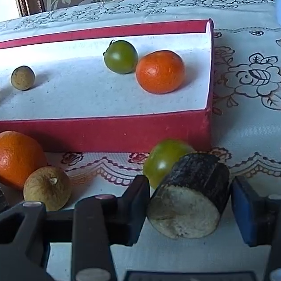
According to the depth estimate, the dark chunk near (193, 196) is 4.8 inches from the camera.
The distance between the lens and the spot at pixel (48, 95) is 13.0 inches.
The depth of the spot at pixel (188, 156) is 5.6 inches.
